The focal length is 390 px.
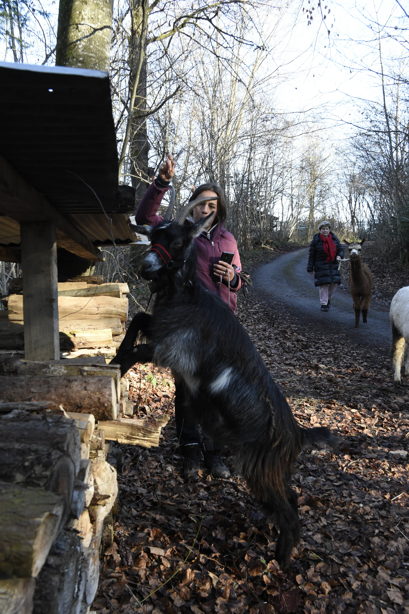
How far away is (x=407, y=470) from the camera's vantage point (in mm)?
4199

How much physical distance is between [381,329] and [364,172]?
14.7 meters

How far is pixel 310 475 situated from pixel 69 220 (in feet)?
11.8

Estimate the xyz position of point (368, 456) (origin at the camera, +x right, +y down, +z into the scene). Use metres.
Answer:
(1.86, 1.70, 4.48)

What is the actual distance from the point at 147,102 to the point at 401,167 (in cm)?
1509

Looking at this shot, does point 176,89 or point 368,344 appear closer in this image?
point 176,89

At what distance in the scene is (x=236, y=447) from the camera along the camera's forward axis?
3105mm

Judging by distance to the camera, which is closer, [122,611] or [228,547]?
[122,611]

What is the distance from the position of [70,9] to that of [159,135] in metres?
4.42

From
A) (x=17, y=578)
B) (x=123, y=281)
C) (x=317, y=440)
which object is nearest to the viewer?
(x=17, y=578)

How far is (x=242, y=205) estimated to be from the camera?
23.7 meters

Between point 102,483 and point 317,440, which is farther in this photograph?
point 317,440

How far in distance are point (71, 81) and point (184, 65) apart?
8011 millimetres

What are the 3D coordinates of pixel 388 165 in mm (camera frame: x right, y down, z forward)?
(9063, -6981, 19438)

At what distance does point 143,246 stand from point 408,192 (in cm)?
1497

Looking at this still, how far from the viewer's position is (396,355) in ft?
21.9

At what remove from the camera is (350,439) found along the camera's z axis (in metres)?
4.88

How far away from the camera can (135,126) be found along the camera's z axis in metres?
7.58

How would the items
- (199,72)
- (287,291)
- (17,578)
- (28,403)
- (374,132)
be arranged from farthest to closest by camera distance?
(287,291) > (199,72) > (374,132) > (28,403) > (17,578)

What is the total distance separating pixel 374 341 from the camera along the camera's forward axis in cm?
932

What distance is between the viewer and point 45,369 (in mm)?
2564

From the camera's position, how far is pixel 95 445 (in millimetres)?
2525

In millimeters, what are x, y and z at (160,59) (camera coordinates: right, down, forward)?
(-888, -5032, 8016)
